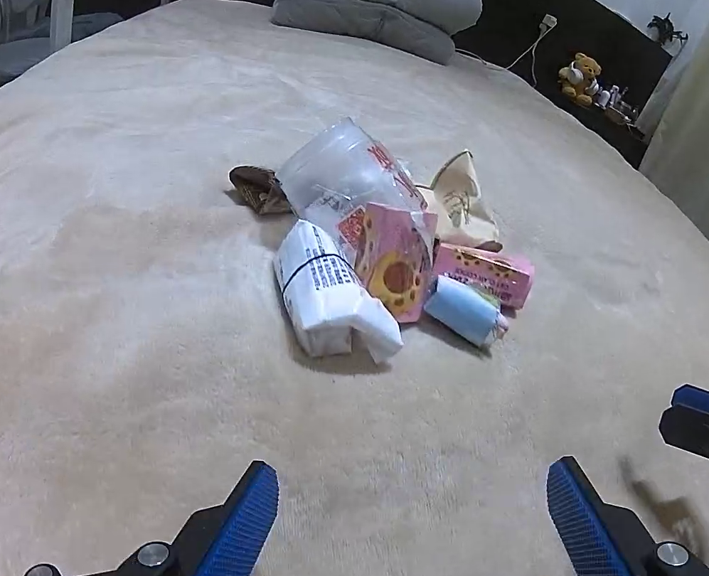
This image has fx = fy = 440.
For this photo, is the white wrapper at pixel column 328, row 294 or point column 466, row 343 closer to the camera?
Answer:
white wrapper at pixel column 328, row 294
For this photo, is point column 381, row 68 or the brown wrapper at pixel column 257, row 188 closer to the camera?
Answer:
brown wrapper at pixel column 257, row 188
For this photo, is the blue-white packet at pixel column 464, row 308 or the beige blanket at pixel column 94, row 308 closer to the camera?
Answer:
beige blanket
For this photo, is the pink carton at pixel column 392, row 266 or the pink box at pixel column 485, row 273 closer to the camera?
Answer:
pink carton
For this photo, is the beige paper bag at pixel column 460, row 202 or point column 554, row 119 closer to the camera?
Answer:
beige paper bag at pixel column 460, row 202
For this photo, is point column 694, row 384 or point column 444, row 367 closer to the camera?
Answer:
point column 444, row 367
